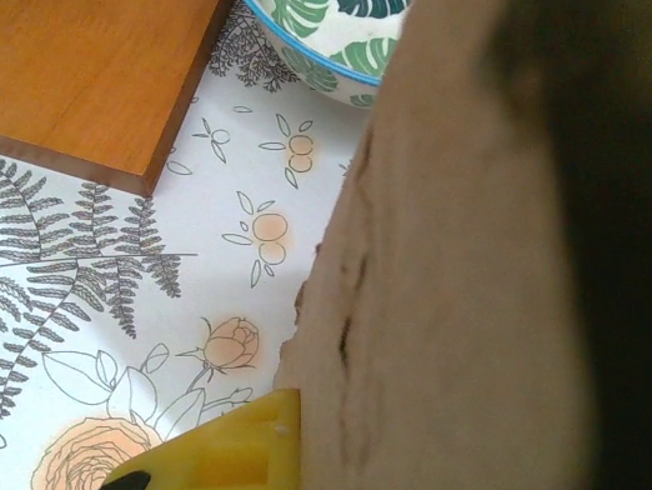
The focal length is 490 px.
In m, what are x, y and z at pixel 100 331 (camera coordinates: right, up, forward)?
(-0.075, -0.029, 0.159)

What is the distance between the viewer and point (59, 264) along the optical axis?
0.16m

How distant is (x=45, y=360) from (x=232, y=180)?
0.09 meters

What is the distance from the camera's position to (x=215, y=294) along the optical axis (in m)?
0.17

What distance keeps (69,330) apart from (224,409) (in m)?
0.06

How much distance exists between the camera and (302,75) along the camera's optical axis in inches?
6.61

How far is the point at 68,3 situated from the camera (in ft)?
0.57

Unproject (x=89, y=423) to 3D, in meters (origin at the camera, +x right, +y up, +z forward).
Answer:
(-0.075, -0.056, 0.150)

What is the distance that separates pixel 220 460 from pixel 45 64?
15.8 cm

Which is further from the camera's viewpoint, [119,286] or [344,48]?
[344,48]

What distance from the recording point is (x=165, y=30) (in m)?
0.18

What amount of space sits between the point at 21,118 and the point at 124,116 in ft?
0.11

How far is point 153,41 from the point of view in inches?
6.92

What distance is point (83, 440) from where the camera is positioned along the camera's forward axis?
0.487ft

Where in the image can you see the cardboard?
(464, 313)

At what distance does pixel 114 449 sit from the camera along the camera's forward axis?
5.87 inches

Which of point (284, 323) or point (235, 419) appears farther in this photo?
point (284, 323)

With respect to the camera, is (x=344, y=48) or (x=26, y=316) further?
(x=344, y=48)
